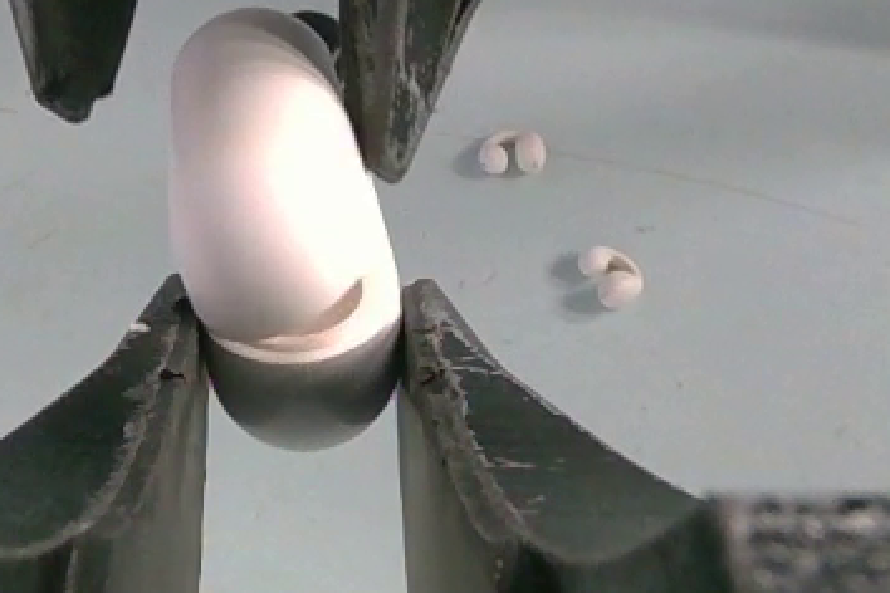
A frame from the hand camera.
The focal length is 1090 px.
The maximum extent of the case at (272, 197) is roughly 5.8 cm.
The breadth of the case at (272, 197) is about 2.5 cm.
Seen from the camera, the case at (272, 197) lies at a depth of 12.2 cm.
